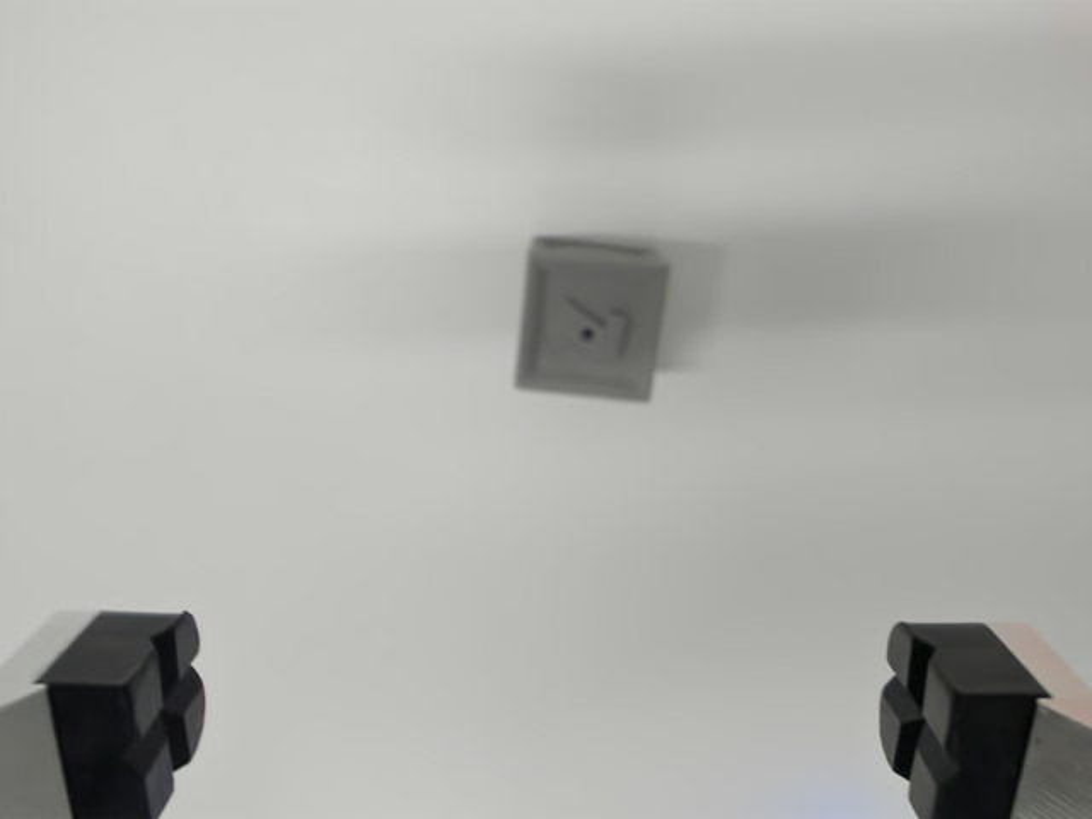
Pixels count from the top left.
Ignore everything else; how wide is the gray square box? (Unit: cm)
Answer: 5.1 cm
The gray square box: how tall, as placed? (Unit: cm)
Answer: 5.4 cm
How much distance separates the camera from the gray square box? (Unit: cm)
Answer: 32.9 cm
